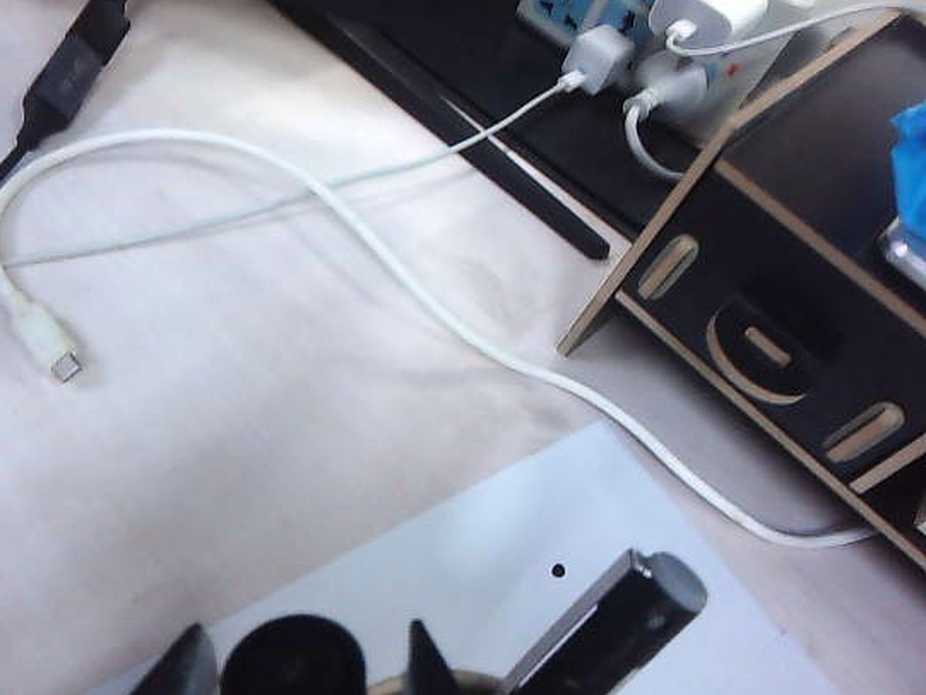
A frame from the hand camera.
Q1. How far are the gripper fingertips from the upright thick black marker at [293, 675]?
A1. 7 mm

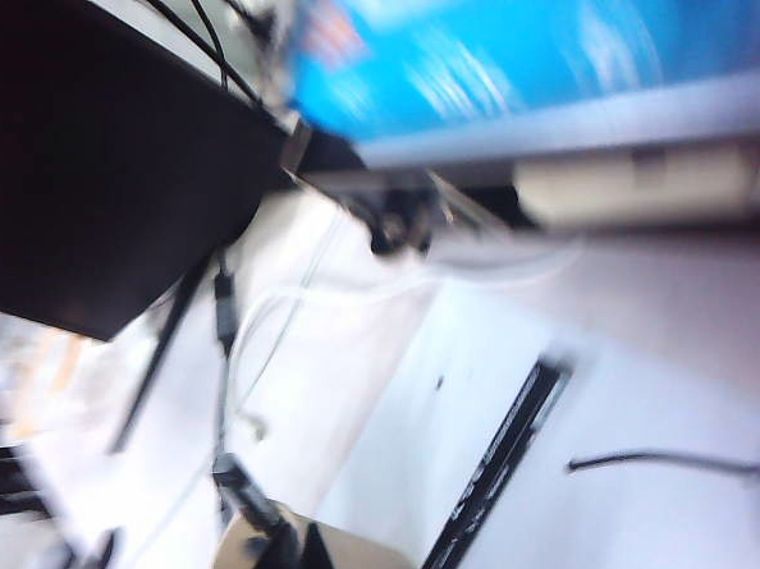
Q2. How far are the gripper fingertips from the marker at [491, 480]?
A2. 217 mm

